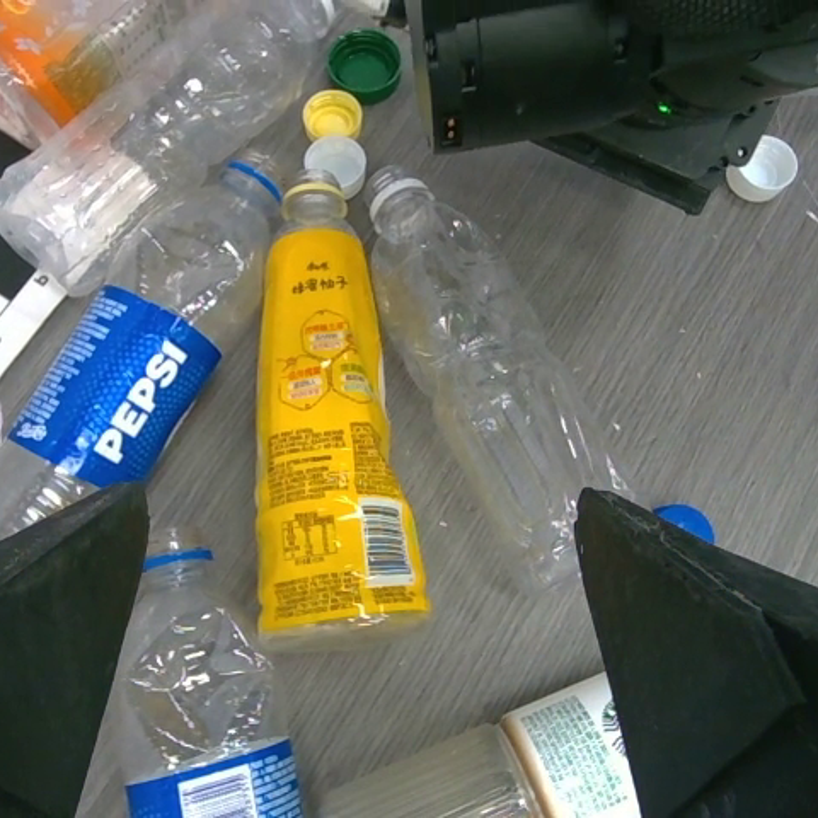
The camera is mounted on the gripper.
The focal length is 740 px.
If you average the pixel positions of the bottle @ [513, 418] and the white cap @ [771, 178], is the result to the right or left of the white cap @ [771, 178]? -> Left.
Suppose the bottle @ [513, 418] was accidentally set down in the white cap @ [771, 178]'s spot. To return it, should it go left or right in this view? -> Left.
